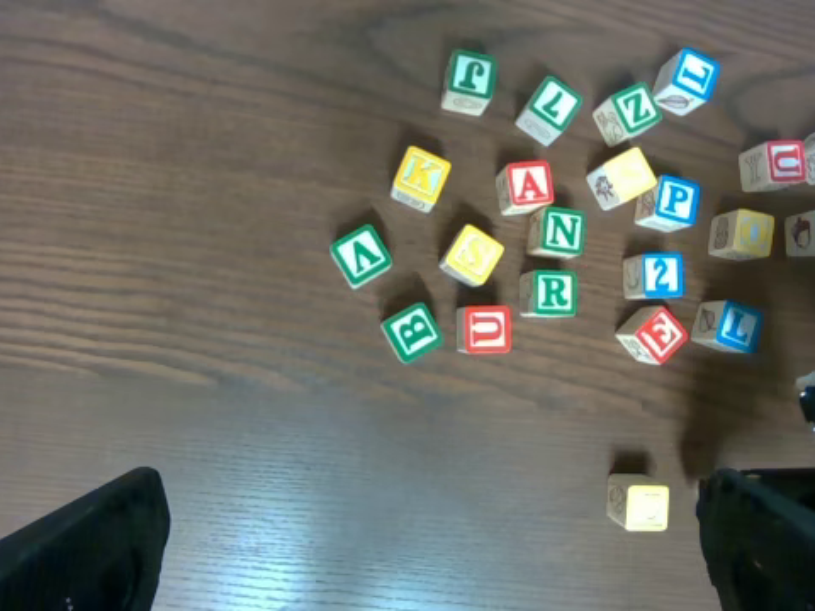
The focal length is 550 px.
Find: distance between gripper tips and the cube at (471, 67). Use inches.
13.2in.

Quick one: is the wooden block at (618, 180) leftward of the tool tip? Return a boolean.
False

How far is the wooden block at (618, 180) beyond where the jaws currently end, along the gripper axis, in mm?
307mm.

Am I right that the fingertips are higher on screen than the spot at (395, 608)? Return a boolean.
True.

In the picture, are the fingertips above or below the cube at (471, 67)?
Below.

